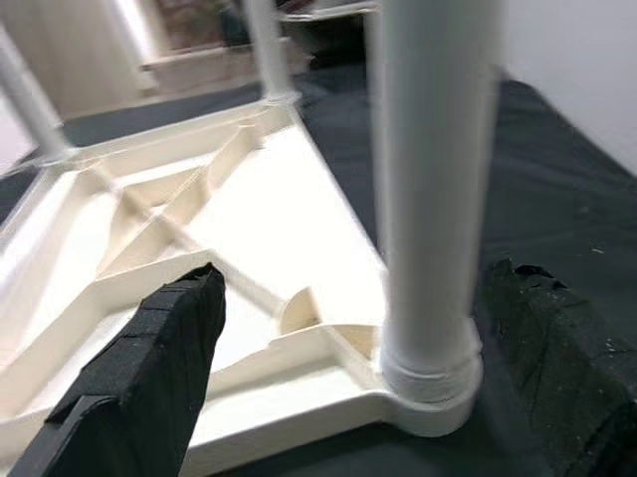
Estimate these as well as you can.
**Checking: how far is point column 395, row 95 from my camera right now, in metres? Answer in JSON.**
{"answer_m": 0.132}

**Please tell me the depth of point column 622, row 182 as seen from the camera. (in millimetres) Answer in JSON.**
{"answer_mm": 398}

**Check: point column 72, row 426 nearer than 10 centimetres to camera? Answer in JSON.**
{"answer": true}

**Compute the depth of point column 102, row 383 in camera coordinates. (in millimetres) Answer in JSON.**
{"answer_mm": 61}

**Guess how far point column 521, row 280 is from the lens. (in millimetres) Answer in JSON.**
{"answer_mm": 89}

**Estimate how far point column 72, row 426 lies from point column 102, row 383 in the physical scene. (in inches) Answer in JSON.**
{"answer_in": 0.3}

